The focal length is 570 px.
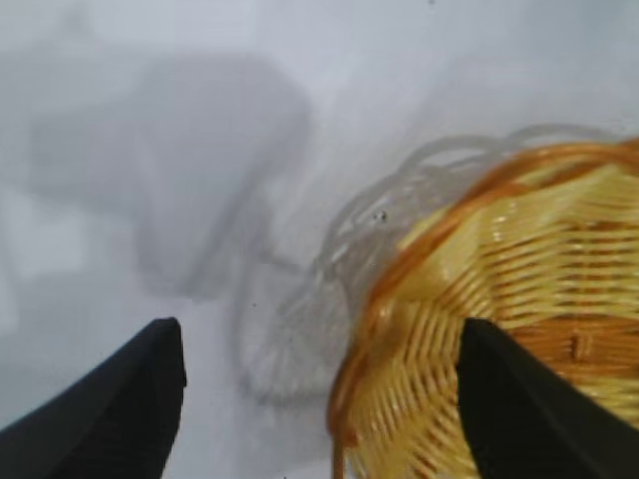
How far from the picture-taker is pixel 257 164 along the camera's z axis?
6.32 inches

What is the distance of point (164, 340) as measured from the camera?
0.352 feet

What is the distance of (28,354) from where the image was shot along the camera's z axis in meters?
0.163

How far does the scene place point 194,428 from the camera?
0.565 feet

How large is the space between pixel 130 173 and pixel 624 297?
0.450 feet

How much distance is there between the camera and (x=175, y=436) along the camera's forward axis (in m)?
0.107

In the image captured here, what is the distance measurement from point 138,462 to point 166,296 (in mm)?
80

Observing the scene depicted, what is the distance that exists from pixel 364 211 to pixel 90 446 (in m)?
0.106

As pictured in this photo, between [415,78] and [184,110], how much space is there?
0.065 meters

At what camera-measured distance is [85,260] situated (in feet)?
0.525

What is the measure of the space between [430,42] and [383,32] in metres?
0.014

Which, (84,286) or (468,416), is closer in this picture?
(468,416)

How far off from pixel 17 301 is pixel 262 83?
0.296 ft

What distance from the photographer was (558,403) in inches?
3.46

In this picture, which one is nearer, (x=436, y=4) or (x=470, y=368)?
(x=470, y=368)

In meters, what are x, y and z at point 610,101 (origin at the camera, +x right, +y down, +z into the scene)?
(0.082, -0.039, 0.161)

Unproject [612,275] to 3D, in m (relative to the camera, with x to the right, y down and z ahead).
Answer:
(0.077, 0.009, 0.151)

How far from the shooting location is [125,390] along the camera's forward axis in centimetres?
9.0

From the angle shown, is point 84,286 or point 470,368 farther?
point 84,286

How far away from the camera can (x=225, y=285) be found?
166 millimetres

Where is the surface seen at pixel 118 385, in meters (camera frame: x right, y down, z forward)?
(-0.032, 0.023, 0.092)
